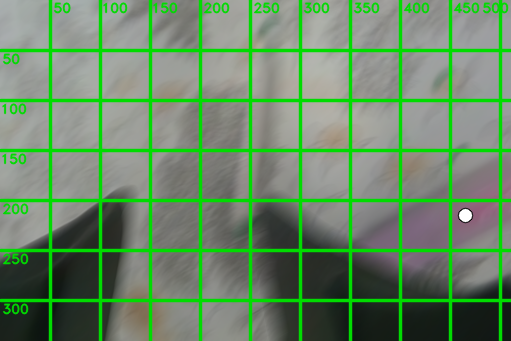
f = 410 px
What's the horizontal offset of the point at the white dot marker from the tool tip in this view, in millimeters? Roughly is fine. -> right: 120
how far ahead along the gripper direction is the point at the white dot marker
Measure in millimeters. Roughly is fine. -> 13
